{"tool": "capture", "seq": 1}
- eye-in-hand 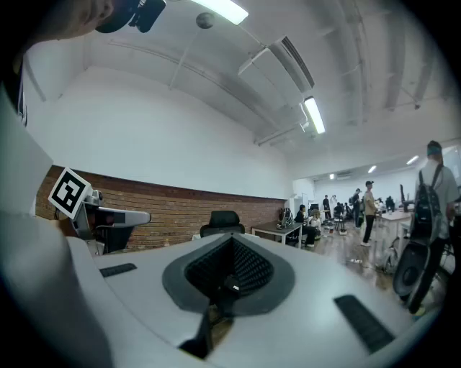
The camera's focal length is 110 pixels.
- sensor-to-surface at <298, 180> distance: 4.05 metres
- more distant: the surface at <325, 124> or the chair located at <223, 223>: the surface at <325, 124>
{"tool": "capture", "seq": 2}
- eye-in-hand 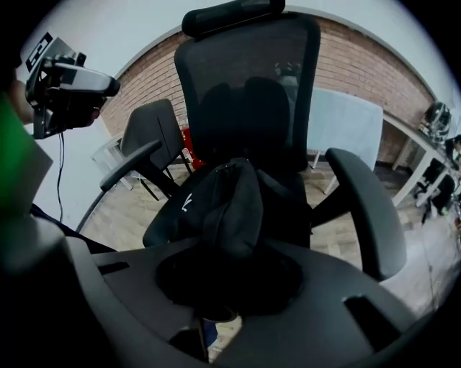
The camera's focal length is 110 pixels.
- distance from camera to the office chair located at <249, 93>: 0.28 metres
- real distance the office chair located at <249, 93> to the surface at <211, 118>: 0.16 metres
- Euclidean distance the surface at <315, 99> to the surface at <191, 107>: 0.48 metres
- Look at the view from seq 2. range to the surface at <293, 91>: 0.23 metres
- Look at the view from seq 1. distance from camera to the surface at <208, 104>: 1.81 metres
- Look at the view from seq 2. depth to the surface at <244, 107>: 0.31 metres
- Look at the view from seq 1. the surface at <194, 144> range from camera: 1.54 metres
